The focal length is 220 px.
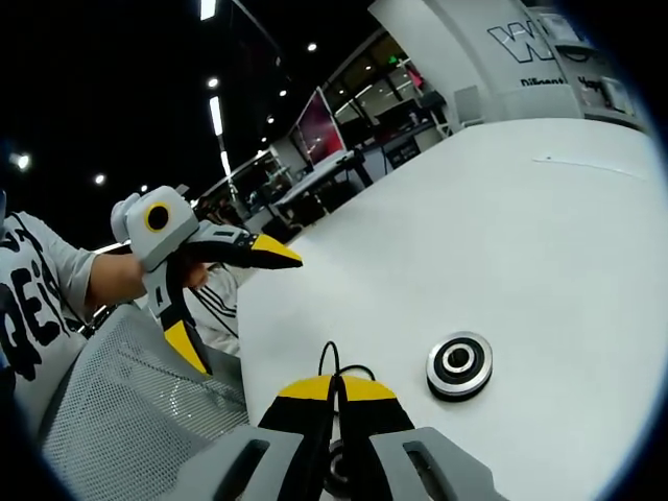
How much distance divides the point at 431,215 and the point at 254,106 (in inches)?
153.27

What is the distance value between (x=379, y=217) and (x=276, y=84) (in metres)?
3.624

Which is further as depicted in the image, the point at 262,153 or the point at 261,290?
the point at 262,153

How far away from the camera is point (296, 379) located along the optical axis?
186 mm

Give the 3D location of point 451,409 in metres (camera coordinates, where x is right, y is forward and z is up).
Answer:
(0.069, 0.098, -0.086)

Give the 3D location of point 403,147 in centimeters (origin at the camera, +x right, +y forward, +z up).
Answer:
(62.0, 176.2, 108.9)

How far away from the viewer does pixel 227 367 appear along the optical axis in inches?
9.79

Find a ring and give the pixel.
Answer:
[344,367]

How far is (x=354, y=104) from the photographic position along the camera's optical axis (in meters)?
3.173

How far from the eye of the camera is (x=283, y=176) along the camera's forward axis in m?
3.719

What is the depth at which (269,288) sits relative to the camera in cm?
39.6

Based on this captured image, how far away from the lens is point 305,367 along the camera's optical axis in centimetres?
19.3

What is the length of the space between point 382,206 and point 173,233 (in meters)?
0.378

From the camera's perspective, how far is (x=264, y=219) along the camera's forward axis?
3329mm

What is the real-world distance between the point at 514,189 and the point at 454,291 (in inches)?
8.31

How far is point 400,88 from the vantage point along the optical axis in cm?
238.2

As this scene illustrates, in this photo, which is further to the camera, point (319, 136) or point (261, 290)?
point (319, 136)

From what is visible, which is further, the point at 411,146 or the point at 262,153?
the point at 262,153
